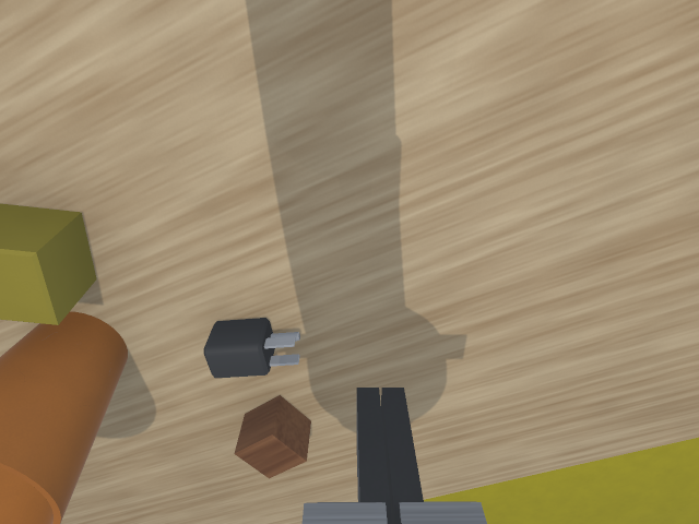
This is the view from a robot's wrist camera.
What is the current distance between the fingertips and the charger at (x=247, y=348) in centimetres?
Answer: 12.2 centimeters.
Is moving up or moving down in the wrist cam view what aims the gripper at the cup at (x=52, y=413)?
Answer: Down.
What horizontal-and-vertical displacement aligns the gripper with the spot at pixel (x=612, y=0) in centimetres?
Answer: Right by 8.8 centimeters; up by 10.8 centimeters.
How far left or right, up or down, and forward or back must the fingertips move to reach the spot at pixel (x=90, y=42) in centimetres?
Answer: Left by 10.9 centimeters; up by 9.4 centimeters; forward by 10.1 centimeters.
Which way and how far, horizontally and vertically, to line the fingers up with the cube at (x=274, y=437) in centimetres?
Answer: Left by 5.0 centimeters; down by 10.9 centimeters.
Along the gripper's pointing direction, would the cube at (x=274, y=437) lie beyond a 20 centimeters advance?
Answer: No.
